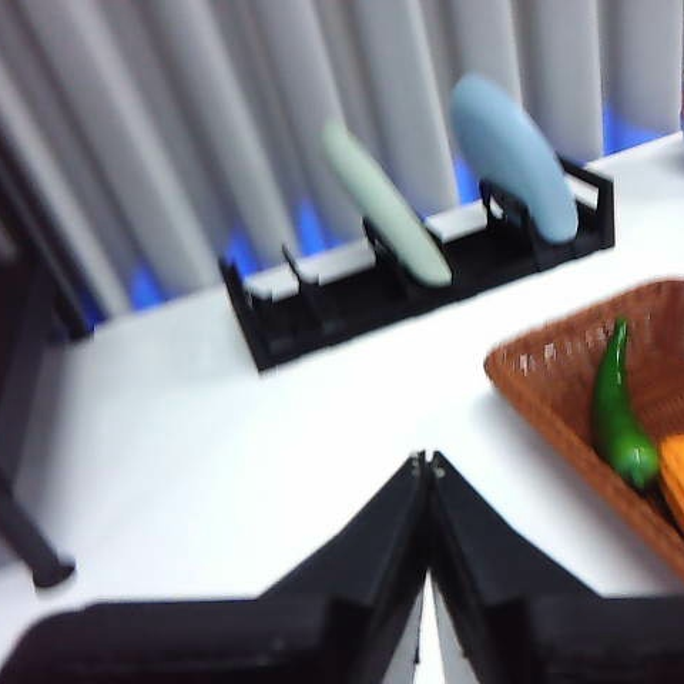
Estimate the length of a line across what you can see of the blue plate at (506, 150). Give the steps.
Actual span ~ 18.0 cm
Edge pixels: (451, 94), (576, 219)
Span in the image = sqrt((576 - 451)**2 + (219 - 94)**2) = 177 px
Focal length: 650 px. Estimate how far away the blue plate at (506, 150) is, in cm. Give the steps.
Depth = focal length * actual span / span in the image = 650 * 18.0 / 177 = 66.1 cm
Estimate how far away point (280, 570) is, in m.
0.43
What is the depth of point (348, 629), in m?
0.06
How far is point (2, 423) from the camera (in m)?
0.44
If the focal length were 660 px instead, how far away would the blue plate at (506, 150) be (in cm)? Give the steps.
Depth = focal length * actual span / span in the image = 660 * 18.0 / 177 = 67.1 cm
